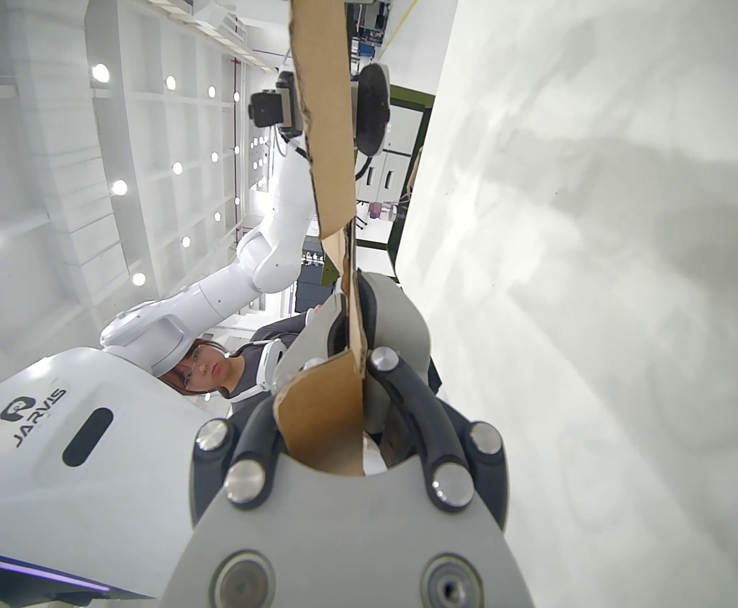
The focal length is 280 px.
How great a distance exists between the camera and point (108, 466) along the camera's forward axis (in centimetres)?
27.8

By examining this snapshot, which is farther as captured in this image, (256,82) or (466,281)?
(256,82)

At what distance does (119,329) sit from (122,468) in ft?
0.903

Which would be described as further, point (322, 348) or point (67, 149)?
point (67, 149)

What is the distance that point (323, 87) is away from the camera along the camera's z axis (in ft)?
0.231

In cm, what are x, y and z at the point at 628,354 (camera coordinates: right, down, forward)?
(17.4, 4.2, 16.5)

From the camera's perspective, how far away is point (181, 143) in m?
5.136

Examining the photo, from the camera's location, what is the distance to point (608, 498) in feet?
0.535

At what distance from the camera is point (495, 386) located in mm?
298

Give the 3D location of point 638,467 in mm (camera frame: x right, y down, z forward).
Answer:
(170, 109, 149)

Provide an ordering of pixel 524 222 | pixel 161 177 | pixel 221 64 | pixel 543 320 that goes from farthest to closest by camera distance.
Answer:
pixel 221 64, pixel 161 177, pixel 524 222, pixel 543 320

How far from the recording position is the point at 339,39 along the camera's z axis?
0.222 feet

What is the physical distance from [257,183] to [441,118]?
732.2 cm

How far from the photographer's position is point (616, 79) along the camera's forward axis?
18.3 cm

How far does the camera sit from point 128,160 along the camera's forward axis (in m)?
4.083

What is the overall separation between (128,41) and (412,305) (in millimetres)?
6167

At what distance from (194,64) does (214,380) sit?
6.893 meters

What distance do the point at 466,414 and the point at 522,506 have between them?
12.1cm

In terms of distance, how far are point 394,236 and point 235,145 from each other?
280.80 inches

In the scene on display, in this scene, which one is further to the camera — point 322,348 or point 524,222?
point 524,222

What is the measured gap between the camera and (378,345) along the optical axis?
0.327ft

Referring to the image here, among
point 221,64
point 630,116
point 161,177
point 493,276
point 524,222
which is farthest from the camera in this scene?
point 221,64

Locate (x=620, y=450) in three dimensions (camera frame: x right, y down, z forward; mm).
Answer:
(169, 105, 162)
